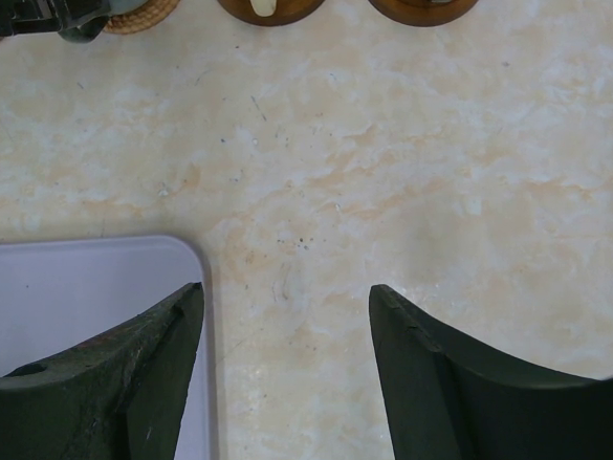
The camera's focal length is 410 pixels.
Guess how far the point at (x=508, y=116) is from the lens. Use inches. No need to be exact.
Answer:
13 inches
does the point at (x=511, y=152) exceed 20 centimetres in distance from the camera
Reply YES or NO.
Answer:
YES
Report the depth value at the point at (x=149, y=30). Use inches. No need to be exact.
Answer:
14 inches
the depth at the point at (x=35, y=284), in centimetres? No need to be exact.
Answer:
31 centimetres
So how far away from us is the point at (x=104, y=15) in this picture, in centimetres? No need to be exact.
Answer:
28 centimetres
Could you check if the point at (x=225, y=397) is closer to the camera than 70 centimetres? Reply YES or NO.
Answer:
YES
